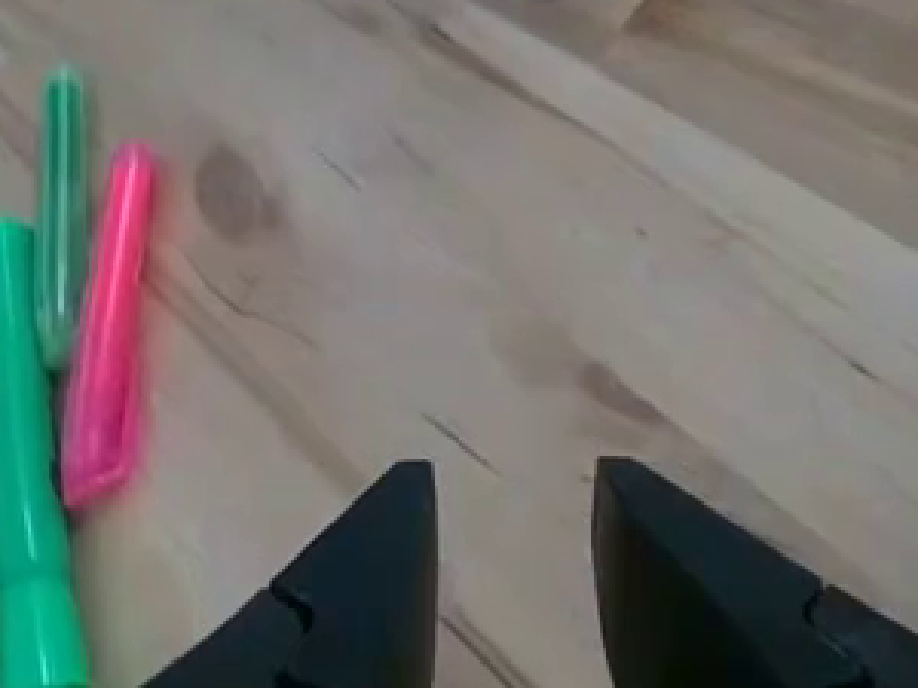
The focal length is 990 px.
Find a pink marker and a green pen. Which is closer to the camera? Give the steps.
Pink marker: pixel (99, 408), depth ≈ 21.8 cm
Green pen: pixel (65, 102), depth ≈ 25.8 cm
Depths: 21.8 < 25.8
Closer to the camera: pink marker
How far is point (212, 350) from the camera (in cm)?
21.7
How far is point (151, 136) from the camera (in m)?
0.248
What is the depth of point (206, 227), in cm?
22.9
